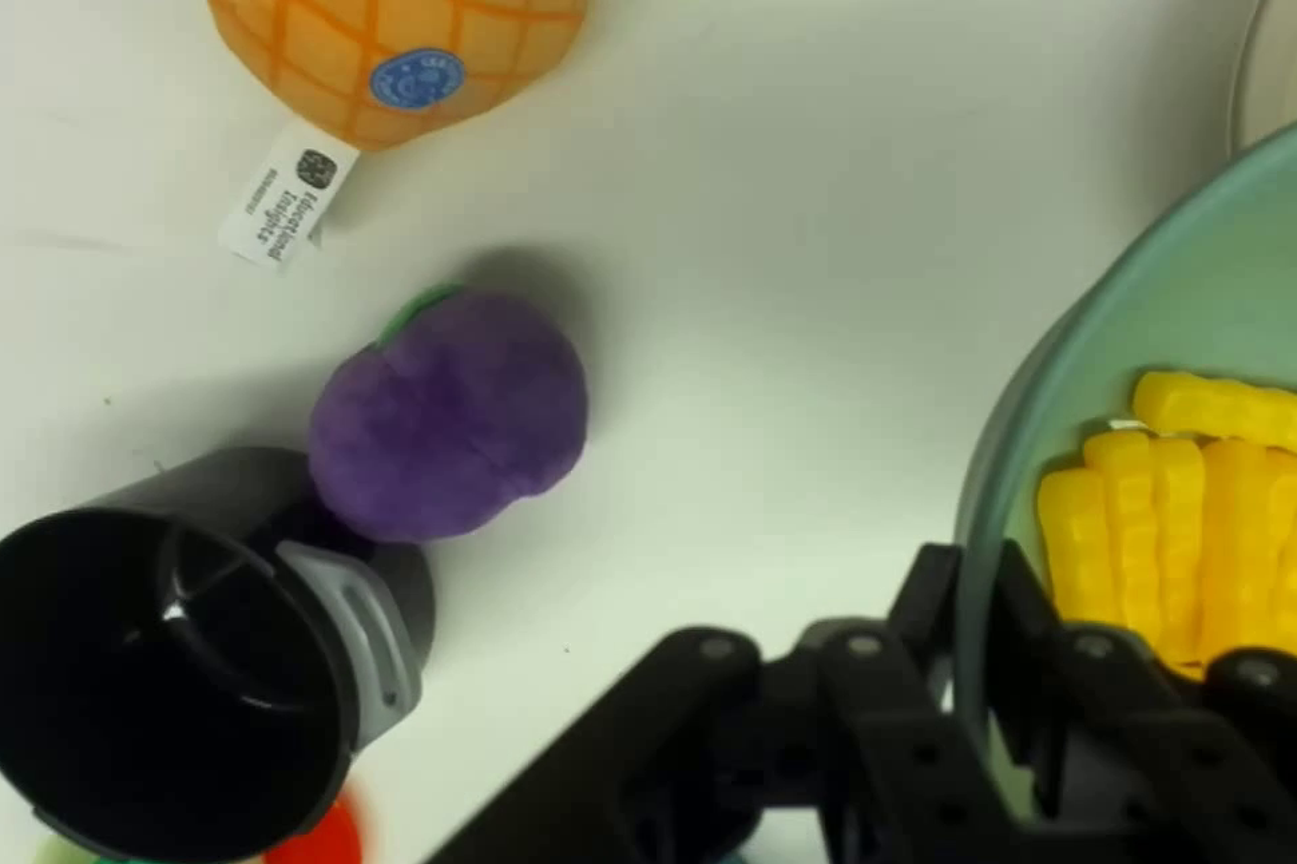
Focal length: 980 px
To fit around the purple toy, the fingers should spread 8.2 centimetres.
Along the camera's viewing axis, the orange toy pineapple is 23.6 centimetres out.
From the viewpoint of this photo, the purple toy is 27.6 centimetres away.
